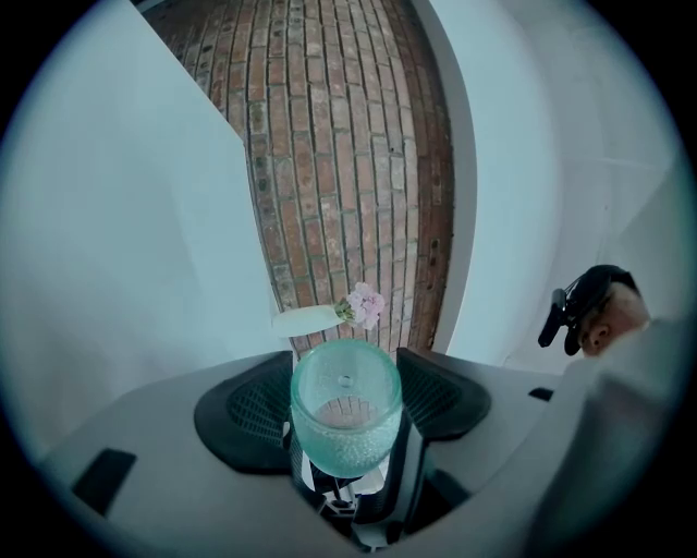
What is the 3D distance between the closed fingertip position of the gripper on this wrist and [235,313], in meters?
0.231

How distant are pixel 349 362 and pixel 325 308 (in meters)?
0.371

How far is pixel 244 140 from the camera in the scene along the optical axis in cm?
32.4

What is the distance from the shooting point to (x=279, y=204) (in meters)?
0.415

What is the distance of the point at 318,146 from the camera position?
388mm

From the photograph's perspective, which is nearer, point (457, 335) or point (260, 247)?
point (260, 247)

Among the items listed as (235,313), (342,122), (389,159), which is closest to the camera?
(235,313)

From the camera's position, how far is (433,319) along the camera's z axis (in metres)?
0.773

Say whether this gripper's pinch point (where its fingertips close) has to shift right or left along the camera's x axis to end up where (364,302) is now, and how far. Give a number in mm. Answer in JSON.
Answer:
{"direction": "right", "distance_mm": 38}

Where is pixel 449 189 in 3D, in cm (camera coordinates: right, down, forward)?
(40.2, -33.6, 54.2)

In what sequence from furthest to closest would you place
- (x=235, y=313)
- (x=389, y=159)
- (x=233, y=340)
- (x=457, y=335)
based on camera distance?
(x=457, y=335) > (x=389, y=159) > (x=235, y=313) > (x=233, y=340)

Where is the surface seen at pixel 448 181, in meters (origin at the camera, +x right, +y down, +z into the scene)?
(0.394, -0.363, 0.530)

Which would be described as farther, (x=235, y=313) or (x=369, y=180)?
(x=369, y=180)

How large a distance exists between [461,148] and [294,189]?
22.78 inches

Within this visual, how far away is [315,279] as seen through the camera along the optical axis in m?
0.521

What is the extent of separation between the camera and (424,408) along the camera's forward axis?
61mm

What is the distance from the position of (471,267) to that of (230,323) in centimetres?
71.0

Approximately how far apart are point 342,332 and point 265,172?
60.2 cm

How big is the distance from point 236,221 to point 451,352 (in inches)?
39.09

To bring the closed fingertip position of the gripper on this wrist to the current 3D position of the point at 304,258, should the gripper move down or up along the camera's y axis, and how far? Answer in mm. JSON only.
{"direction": "up", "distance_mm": 101}

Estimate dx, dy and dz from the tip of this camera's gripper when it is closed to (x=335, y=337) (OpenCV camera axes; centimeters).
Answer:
(-5.1, 19.7, 51.8)

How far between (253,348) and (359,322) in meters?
0.259

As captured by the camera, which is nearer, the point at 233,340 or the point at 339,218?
the point at 233,340

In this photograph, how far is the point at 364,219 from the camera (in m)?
0.499

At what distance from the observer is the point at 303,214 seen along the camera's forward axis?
1.451 ft

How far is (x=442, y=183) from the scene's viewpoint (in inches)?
20.78

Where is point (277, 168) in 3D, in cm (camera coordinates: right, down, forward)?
(-18.8, -28.7, 37.9)
